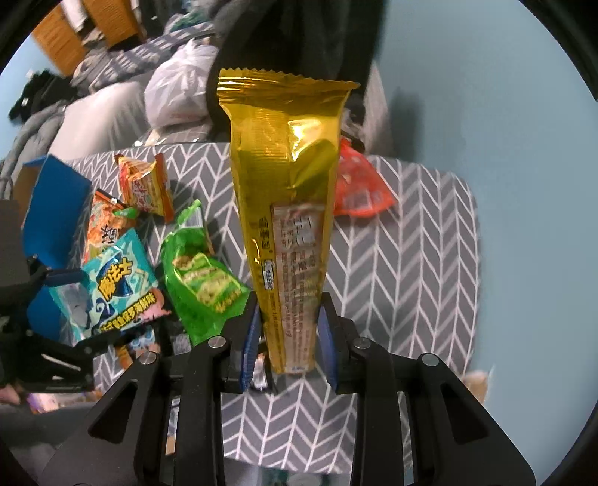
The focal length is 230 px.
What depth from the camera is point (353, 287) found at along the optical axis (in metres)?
0.229

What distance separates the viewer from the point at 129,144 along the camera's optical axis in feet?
2.977

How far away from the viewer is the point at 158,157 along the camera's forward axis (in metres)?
0.222

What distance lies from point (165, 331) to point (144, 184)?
0.565 ft

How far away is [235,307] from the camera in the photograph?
190mm

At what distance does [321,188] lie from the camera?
0.076m

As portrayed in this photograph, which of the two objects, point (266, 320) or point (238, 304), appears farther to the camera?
point (238, 304)

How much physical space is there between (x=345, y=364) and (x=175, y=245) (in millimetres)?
189

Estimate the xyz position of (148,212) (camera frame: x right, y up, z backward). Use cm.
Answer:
(-19.0, 4.0, -26.8)

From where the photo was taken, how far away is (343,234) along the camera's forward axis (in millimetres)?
242

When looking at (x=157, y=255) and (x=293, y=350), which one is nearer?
(x=293, y=350)

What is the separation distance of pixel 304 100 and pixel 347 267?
192 mm

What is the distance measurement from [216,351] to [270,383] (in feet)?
0.577

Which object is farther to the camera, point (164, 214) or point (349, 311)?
point (164, 214)

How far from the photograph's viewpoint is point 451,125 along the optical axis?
252 millimetres

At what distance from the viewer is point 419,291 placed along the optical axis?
8.59 inches

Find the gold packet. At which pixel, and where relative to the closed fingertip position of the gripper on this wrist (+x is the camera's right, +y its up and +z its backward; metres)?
[287, 194], offset (-0.002, 0.052, 0.053)

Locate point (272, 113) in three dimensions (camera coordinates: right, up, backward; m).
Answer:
(-0.006, 0.042, -0.067)
